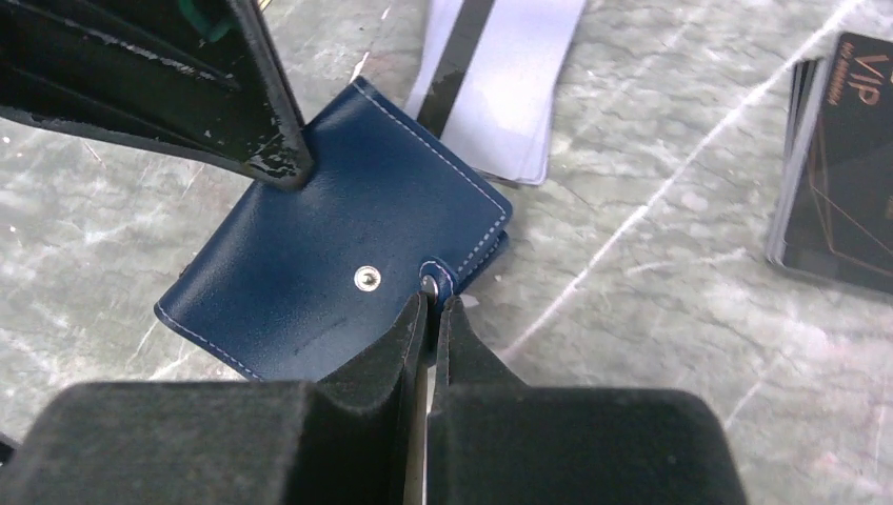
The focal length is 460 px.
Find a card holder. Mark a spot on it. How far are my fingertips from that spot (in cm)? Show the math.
Where the fingertips would meet: at (437, 307), depth ≈ 14.9 cm
Card holder: at (290, 294), depth ≈ 15.4 cm
Forward = object depth - fingertip depth = 15.4 - 14.9 = 0.5 cm
Right of the fingertips ≈ -5.0 cm
Down from the fingertips ≈ -0.4 cm
Total distance = √(forward² + right² + down²) = √(0.5² + (-5.0)² + (-0.4)²) = 5.0 cm
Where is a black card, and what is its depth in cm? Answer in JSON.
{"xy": [838, 234], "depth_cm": 16.2}
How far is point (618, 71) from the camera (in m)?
0.19
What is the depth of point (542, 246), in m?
0.18
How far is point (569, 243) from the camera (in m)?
0.18
